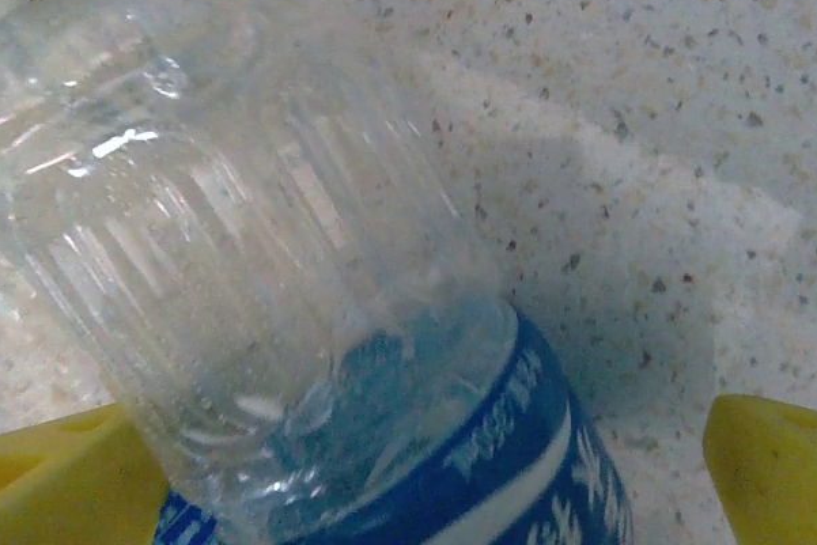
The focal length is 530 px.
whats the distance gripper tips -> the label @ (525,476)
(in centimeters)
1.9cm
